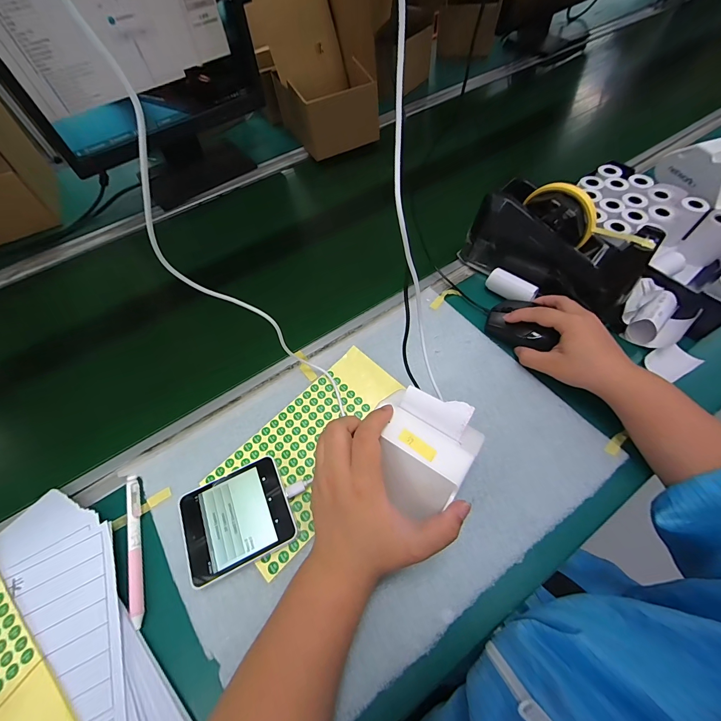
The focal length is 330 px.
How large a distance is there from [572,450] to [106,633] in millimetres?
452

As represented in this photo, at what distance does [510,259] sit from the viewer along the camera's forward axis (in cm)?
44.7

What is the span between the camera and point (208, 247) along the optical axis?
803 millimetres

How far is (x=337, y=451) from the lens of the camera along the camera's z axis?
0.852 ft

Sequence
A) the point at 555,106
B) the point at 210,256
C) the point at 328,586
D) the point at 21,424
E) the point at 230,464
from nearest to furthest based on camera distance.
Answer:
the point at 328,586
the point at 230,464
the point at 21,424
the point at 210,256
the point at 555,106

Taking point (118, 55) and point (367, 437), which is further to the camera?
point (118, 55)

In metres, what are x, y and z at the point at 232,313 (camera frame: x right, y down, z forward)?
(-0.334, -0.123, 0.868)

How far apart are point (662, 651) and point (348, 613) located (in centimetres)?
18.6

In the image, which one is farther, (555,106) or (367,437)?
(555,106)

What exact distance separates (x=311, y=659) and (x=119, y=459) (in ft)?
0.99

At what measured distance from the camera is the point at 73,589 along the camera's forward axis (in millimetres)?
295

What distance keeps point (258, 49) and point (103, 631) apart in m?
0.87

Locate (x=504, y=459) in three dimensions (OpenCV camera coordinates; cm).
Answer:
(14.7, 10.1, 33.8)

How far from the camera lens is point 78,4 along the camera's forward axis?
0.43m

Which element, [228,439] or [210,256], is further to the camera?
[210,256]

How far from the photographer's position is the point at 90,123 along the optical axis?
520 millimetres

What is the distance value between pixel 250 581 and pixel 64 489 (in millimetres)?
226

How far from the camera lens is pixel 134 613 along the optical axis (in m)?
0.29

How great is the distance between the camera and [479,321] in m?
0.43

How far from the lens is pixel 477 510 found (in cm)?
31.6

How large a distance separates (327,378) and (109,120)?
56.2cm

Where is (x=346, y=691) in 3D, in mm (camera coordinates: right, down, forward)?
(-11, 255, 256)

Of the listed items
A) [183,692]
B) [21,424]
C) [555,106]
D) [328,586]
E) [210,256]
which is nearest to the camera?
[328,586]
